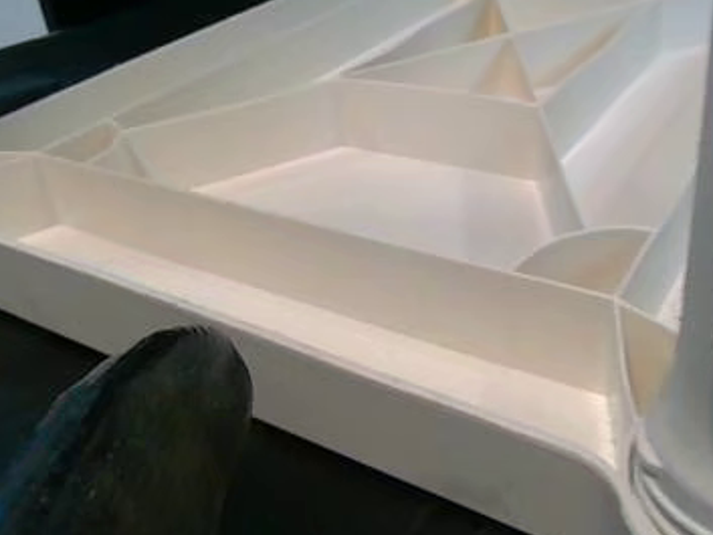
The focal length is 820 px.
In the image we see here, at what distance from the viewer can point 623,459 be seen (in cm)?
14.1

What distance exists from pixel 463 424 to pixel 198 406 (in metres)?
0.079

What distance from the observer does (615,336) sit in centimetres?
16.9

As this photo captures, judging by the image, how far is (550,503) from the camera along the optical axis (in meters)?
0.153

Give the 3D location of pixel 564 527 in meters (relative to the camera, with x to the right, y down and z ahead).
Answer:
(0.039, 0.048, 0.154)

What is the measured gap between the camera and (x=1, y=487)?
7.0cm

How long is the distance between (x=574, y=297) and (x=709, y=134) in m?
0.072

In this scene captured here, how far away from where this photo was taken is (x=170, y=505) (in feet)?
0.259

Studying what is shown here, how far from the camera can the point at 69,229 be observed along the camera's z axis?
1.009 ft

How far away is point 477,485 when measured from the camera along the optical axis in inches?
6.44

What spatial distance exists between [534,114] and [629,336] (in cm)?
14.0

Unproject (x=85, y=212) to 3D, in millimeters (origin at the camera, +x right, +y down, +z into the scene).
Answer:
(-96, -20, 299)

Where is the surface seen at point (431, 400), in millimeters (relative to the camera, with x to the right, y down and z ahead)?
(15, 26, 162)

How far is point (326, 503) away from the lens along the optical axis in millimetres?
179

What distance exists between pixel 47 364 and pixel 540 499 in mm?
150

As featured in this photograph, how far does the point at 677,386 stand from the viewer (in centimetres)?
12.0
